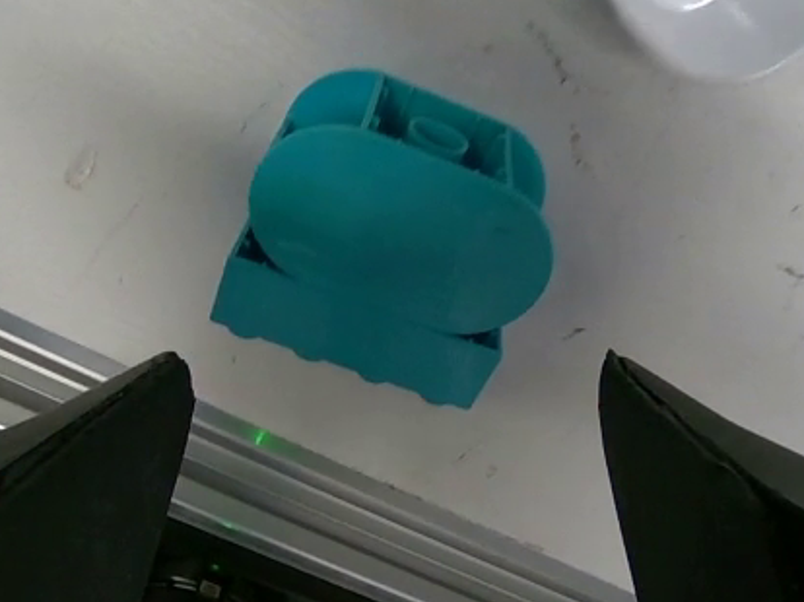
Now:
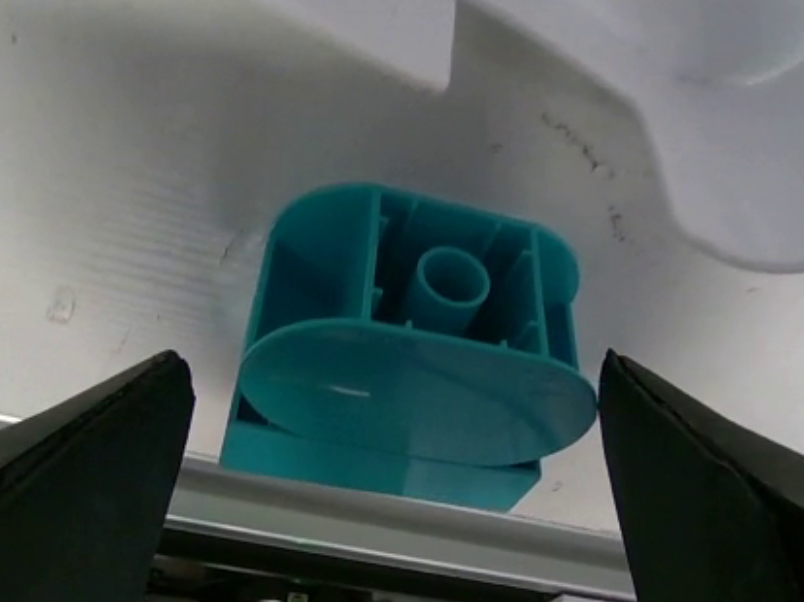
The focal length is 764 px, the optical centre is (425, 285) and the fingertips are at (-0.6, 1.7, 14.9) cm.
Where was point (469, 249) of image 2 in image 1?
[453, 127]
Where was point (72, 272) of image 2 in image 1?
[103, 131]
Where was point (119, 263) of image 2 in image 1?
[148, 126]
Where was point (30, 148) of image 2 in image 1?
out of view
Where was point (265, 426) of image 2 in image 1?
[260, 263]
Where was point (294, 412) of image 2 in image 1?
[289, 247]
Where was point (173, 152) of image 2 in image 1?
[228, 13]
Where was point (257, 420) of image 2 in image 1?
[255, 256]
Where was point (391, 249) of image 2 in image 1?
[388, 123]
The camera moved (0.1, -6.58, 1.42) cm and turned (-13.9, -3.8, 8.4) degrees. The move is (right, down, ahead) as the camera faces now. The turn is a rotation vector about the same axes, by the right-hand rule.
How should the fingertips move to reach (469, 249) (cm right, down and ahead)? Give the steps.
In image 1: (453, 127)
Lens distortion: small
Corrected for the turn = (453, 127) rotated by (13.9, 3.8, -8.4) degrees = (469, -88)
Disparity in y = -88 - 249 = -337 px
Pixels from centre = -88 - 285 = -373 px
Depth = (focal length * move down - pixels from centre * move ahead) / disparity = (764 * (-6.58) - (-373) * 1.42) / (-337) = (-5027.12 - (-529.66)) / (-337) = -4497.46 / (-337) = 13.3 cm
Right of the camera = (x - centre x) * depth / focal length = (469 - 425) * 13.3 / 764 = 0.8 cm
Down from the camera = (y - centre y) * depth / focal length = (249 - 285) * 13.3 / 764 = -0.6 cm
From the fingertips = (right, down, depth) - fingertips = (0.8, -0.6, 13.3) - (-0.6, 1.7, 14.9) = (1.4, -2.3, -1.6) cm
Would the fingertips close on that exact spot? no
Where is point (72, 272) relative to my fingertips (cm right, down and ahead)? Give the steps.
In image 1: (103, 131)
Lens distortion: small
Corrected for the turn = (103, 131) rotated by (13.9, 3.8, -8.4) degrees = (106, -19)
Disparity in y = -19 - 272 = -291 px
Pixels from centre = -19 - 285 = -304 px
Depth = (focal length * move down - pixels from centre * move ahead) / disparity = (764 * (-6.58) - (-304) * 1.42) / (-291) = (-5027.12 - (-431.68)) / (-291) = -4595.44 / (-291) = 15.8 cm
Right of the camera = (x - centre x) * depth / focal length = (72 - 425) * 15.8 / 764 = -7.3 cm
Down from the camera = (y - centre y) * depth / focal length = (272 - 285) * 15.8 / 764 = -0.3 cm
From the fingertips = (right, down, depth) - fingertips = (-7.3, -0.3, 15.8) - (-0.6, 1.7, 14.9) = (-6.7, -2.0, 0.9) cm
Would the fingertips close on that exact spot? no
